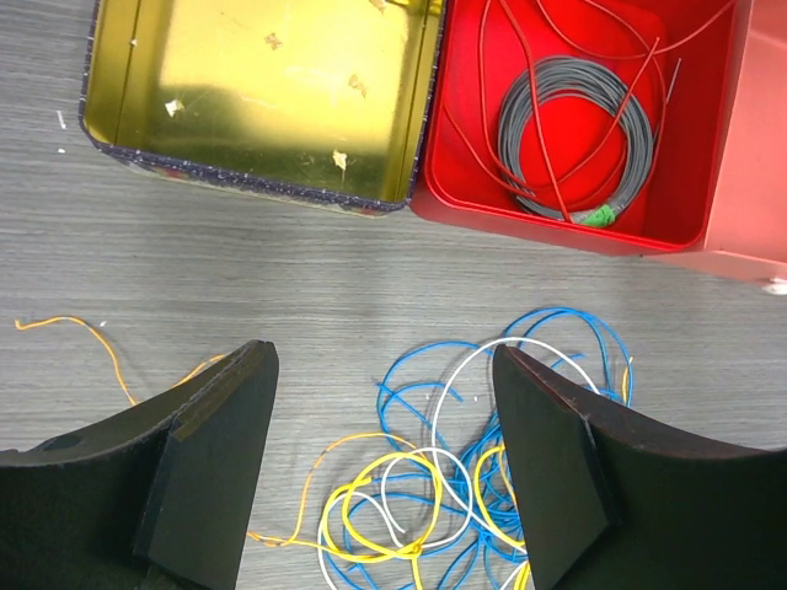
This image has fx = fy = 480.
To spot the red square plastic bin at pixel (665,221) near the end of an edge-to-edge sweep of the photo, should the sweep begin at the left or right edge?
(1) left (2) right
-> (1) left
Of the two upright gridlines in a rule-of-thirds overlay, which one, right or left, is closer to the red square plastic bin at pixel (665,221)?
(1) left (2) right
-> (2) right
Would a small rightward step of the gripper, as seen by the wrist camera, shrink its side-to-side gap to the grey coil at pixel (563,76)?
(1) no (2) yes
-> (2) yes
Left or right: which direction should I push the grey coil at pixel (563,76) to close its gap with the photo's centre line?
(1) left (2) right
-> (1) left
